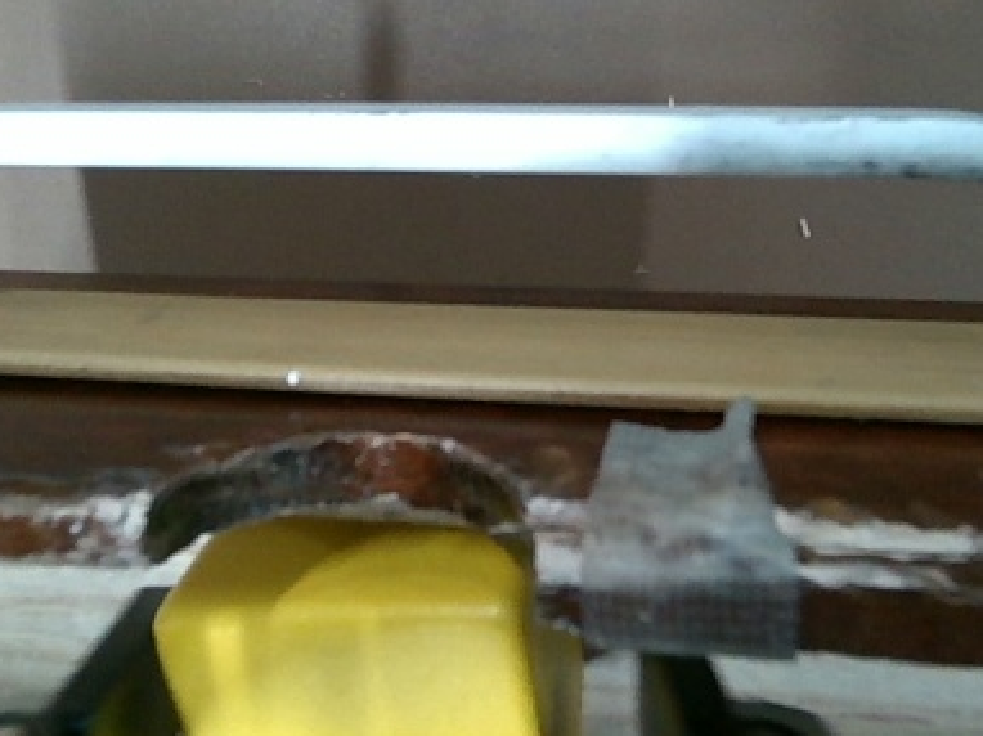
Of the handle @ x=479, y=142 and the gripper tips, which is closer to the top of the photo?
the handle @ x=479, y=142

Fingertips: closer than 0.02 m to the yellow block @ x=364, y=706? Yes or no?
no

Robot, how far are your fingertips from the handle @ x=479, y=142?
0.088 m

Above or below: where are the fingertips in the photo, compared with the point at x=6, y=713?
above

